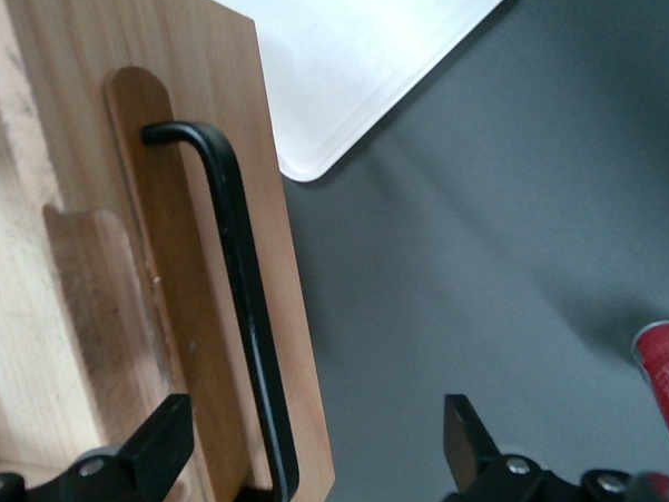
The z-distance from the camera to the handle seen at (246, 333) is 15.7cm.
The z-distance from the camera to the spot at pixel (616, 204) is 33.5cm.
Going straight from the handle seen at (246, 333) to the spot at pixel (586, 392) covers 35.6cm.
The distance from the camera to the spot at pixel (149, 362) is 15.4cm.
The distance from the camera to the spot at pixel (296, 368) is 25.7cm.
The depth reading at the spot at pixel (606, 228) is 34.2cm.
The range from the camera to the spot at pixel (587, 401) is 38.2cm.
